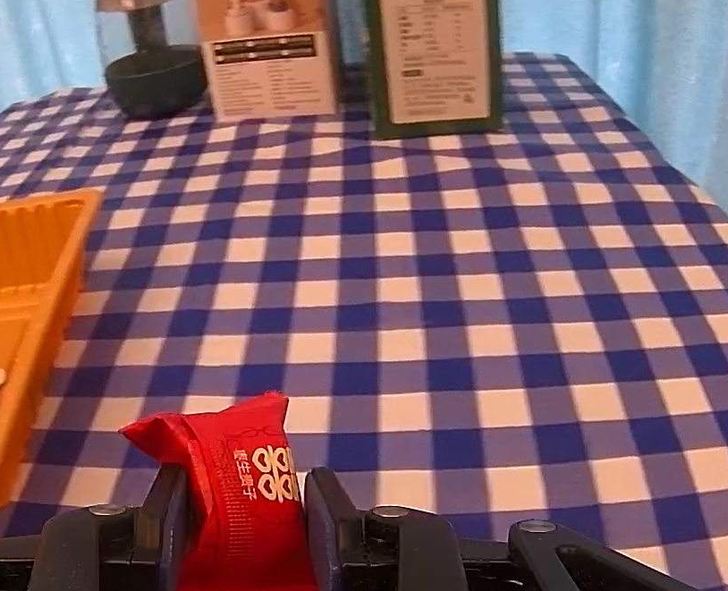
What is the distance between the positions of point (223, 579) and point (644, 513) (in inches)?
9.93

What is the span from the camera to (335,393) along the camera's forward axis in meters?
0.383

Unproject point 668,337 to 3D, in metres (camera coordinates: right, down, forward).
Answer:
(0.198, 0.025, 0.401)

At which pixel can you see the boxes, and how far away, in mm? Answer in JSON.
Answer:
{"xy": [431, 26], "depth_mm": 572}

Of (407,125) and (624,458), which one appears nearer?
(624,458)

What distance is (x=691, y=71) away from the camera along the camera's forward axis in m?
0.834

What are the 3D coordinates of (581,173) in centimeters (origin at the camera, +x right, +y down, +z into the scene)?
(19.4, -10.7, 56.2)

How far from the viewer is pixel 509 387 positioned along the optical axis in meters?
0.378

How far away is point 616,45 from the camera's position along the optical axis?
0.867 metres

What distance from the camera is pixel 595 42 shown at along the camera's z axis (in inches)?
33.40

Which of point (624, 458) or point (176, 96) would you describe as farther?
point (176, 96)

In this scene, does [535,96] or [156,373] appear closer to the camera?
[156,373]

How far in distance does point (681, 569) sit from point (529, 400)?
13.2cm

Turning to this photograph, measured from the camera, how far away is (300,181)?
1.891 ft

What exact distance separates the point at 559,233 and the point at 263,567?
420 millimetres

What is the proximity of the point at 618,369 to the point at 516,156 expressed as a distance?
266mm

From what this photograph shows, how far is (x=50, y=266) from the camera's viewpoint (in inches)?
18.86

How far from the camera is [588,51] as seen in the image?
2.811ft
